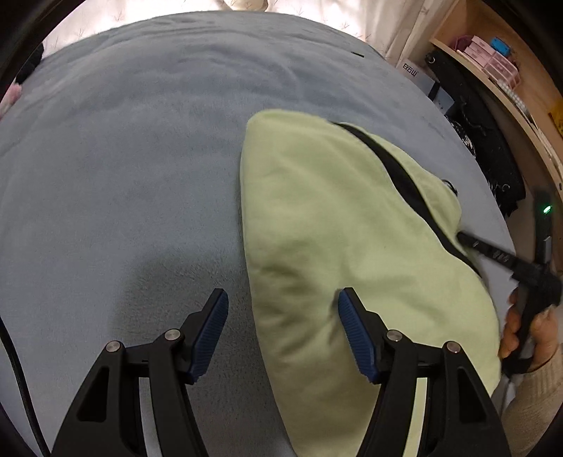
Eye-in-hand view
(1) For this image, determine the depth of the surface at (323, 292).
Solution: 4.3 in
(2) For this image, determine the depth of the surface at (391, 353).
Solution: 2.5 in
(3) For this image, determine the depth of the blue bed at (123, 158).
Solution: 5.5 in
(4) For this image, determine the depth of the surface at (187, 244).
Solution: 5.2 in
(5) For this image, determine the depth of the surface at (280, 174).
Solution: 4.9 in
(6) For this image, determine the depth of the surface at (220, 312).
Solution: 3.8 in
